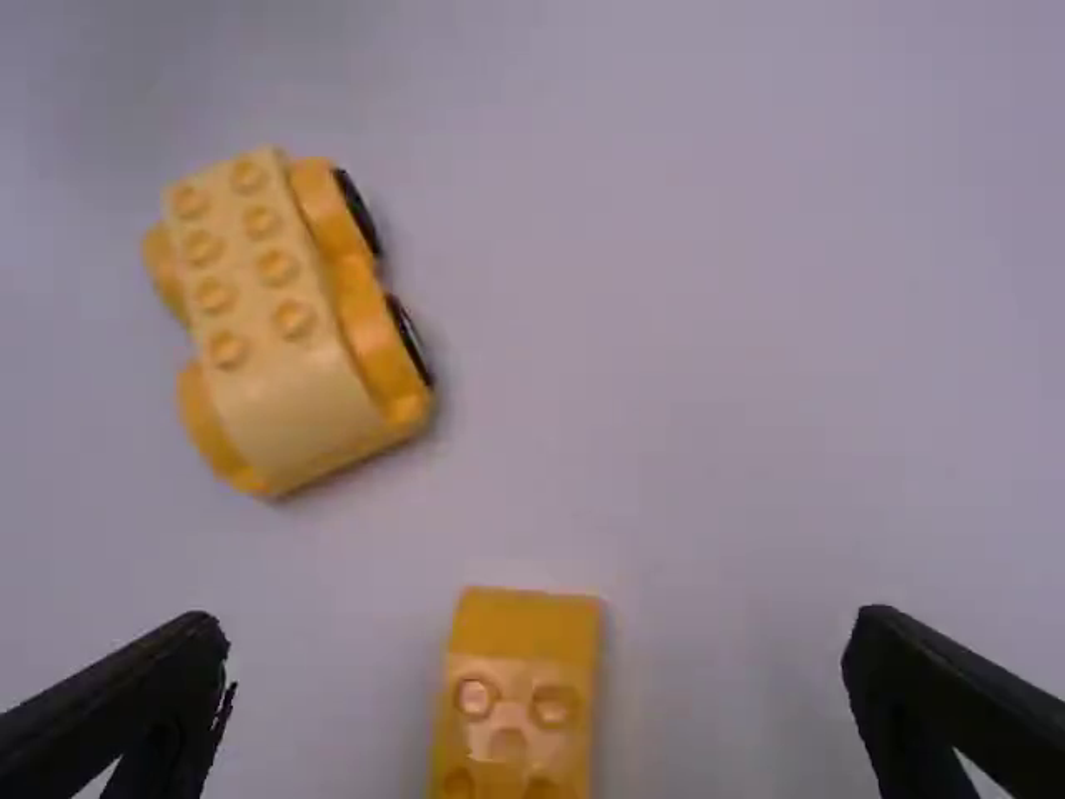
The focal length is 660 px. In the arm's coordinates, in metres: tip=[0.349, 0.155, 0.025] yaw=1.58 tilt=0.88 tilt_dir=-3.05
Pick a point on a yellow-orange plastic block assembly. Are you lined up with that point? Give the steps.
Yellow-orange plastic block assembly: at (308, 378)
Where the gripper would land if lowered straight down: (561, 662)
Error right in the picture: about -0.055 m
Error up in the picture: about 0.060 m
Picture right, in the arm's axes = (cos(yaw), sin(yaw)) = (cos(1.58), sin(1.58)) = (-0.009, 1.000)
Picture up, in the arm's axes = (-sin(yaw), cos(yaw)) = (-1.000, -0.009)
Move = error right * picture right + error up * picture up = -0.055 * (-0.009, 1.000) + 0.060 * (-1.000, -0.009) = (-0.060, -0.056) m
Goal = tip + move = (0.349, 0.155) + (-0.060, -0.056) = (0.289, 0.099) m
Length of the move = sqrt((-0.060)^2 + (-0.056)^2) = 0.082 m
Lined up (within 0.02 m)? 0.082 >= 0.02, so no
